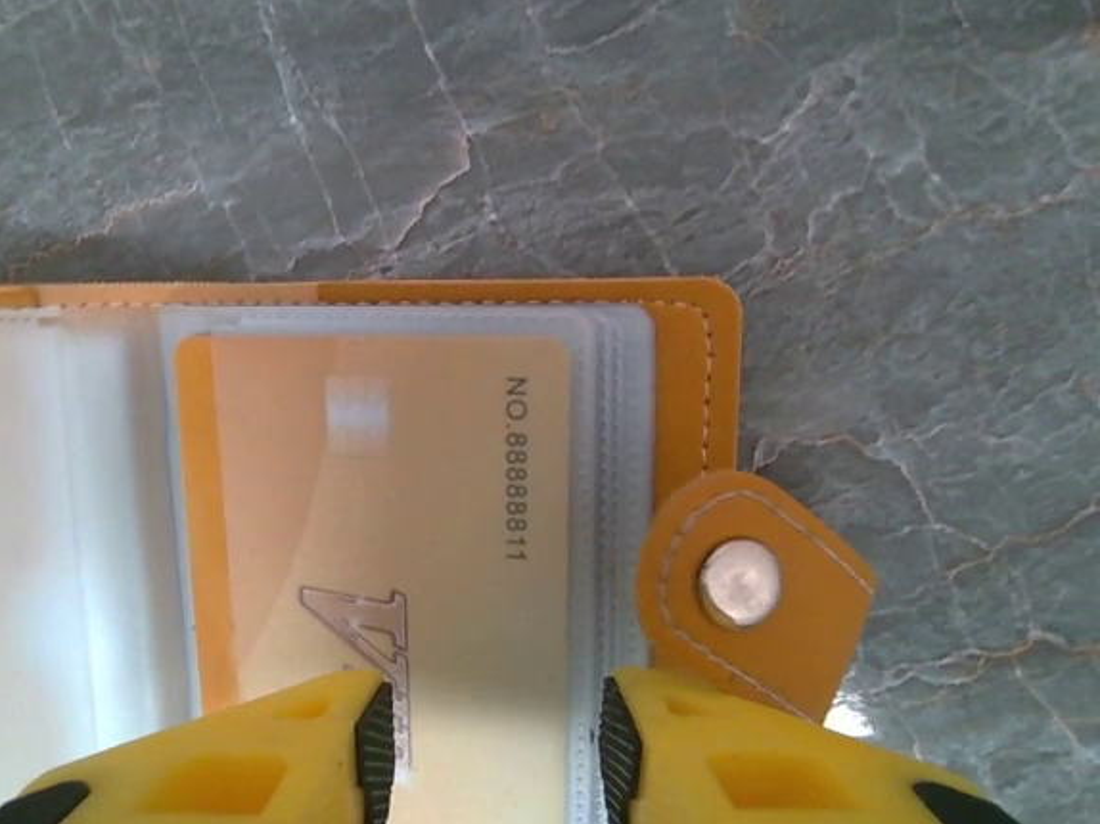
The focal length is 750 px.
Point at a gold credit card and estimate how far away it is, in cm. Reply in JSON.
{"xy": [378, 478], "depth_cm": 9.9}
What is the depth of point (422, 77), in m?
0.103
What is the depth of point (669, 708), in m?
0.078
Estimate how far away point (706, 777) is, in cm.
6.5
